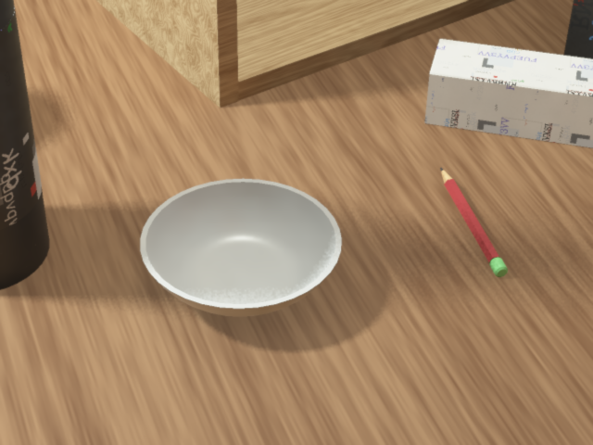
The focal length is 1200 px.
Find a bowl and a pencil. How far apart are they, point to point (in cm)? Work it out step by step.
Bowl: pixel (240, 246), depth ~ 67.5 cm
Pencil: pixel (474, 226), depth ~ 68.7 cm
Offset across the image ~ 13.4 cm
Depth offset = 68.7 - 67.5 = 1.2 cm
Total distance = sqrt(offset across the image**2 + depth offset**2) = sqrt(13.4**2 + 1.2**2) = 13.5 cm
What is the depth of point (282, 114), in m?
0.79
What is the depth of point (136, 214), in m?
0.70
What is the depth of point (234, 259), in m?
0.67
